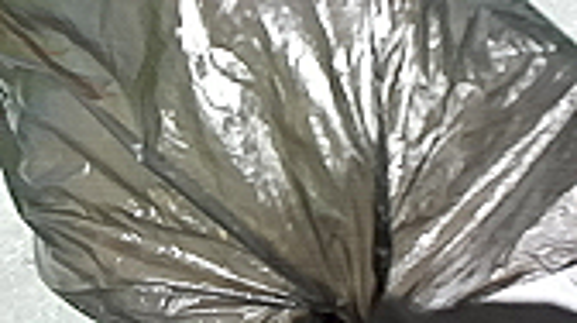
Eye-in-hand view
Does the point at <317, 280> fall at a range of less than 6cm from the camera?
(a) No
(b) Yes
(a)
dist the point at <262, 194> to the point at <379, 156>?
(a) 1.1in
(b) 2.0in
(b)
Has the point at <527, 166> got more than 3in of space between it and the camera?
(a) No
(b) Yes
(b)
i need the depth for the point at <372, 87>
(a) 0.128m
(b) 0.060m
(a)
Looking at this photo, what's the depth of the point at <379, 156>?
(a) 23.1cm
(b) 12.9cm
(b)
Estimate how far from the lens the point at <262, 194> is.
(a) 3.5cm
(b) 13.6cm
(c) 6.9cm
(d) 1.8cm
(b)
